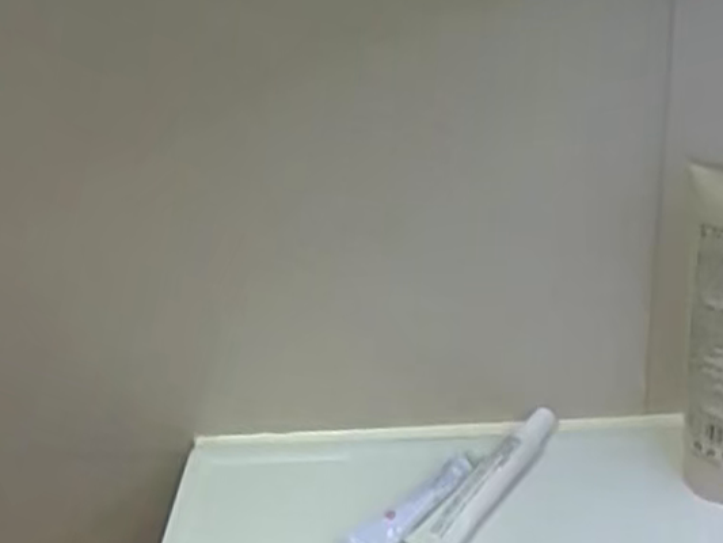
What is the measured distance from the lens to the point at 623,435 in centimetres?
65.5

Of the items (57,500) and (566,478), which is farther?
(57,500)

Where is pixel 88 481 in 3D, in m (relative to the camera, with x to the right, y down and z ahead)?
(-0.196, 0.151, 0.691)

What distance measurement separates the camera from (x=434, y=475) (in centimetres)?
63.1

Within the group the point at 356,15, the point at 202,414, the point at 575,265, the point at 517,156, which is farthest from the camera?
the point at 202,414

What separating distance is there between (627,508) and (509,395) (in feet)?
0.38

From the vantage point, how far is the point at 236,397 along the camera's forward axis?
2.197ft

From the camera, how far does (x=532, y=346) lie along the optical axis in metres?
0.66

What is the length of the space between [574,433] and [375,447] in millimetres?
140

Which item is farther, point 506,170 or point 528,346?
point 528,346

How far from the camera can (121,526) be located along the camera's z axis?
695 mm

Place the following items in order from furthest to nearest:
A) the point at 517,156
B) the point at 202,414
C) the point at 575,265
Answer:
1. the point at 202,414
2. the point at 575,265
3. the point at 517,156

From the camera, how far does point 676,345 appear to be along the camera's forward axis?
71.2cm

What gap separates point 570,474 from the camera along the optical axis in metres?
0.63

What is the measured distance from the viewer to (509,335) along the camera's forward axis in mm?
651

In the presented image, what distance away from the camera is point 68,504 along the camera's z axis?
2.282 ft

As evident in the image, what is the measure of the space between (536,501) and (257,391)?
0.674 ft

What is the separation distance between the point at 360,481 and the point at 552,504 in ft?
0.42

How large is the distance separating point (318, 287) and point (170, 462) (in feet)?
0.60

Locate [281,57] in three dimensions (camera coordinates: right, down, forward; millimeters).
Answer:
(-34, -90, 400)

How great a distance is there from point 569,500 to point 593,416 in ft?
0.29

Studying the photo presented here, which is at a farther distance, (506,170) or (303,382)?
(303,382)

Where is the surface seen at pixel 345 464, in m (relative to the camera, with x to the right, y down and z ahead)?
(-0.011, 0.133, 0.657)
